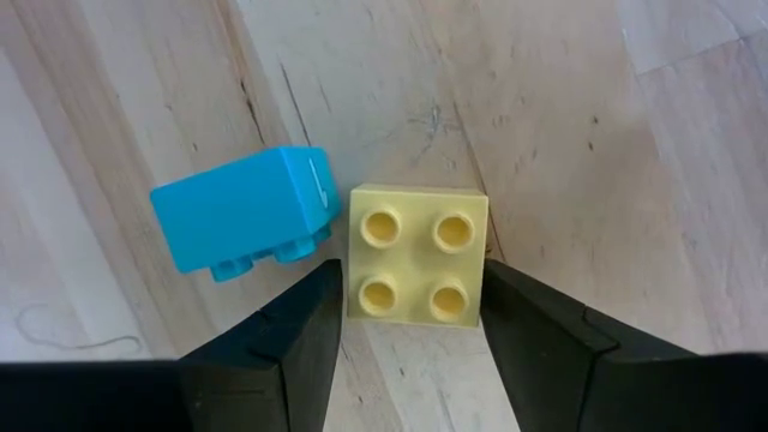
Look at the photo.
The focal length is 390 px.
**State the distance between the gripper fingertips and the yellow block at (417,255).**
Roughly 0.027 meters.

